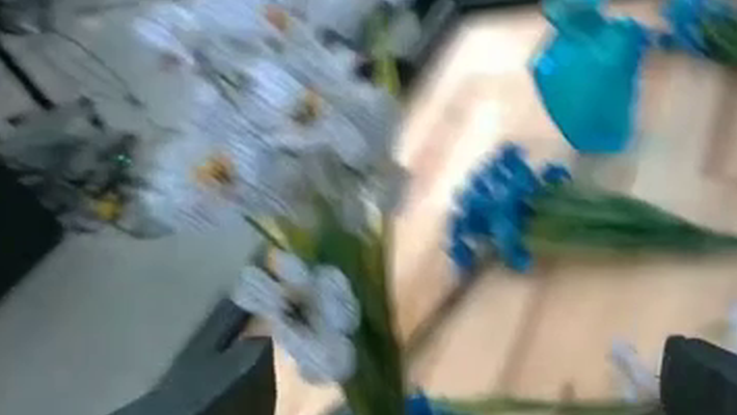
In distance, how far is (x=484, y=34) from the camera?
769 millimetres

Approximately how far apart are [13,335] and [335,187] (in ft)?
8.160

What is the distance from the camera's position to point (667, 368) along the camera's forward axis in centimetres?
10.3

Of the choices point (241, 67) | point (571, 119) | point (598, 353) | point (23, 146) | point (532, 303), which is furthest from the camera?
point (23, 146)

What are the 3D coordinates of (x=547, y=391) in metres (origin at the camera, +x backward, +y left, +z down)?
(-0.406, -0.111, 0.114)

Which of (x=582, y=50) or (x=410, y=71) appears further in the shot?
(x=410, y=71)

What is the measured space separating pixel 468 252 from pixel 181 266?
184.9cm

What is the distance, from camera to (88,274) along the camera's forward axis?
2420 millimetres

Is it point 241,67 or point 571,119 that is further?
point 571,119

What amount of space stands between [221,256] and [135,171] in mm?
885

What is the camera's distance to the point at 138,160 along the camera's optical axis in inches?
114.10

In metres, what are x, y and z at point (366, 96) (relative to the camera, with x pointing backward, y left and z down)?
(-0.192, 0.000, -0.031)

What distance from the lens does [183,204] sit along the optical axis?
7.00 inches

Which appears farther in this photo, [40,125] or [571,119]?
[40,125]

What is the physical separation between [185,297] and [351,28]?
1.990m

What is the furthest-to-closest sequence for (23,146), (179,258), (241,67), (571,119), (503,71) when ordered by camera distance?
1. (23,146)
2. (179,258)
3. (503,71)
4. (571,119)
5. (241,67)

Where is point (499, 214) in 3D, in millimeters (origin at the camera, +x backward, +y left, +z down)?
(-497, -98, 6)

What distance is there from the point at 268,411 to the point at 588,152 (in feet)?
1.623

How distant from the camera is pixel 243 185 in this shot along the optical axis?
0.568 feet

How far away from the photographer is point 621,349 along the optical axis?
0.403 metres

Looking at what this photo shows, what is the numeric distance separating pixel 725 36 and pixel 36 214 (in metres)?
2.583

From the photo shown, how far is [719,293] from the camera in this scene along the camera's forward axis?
0.405 metres

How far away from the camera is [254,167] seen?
0.171m
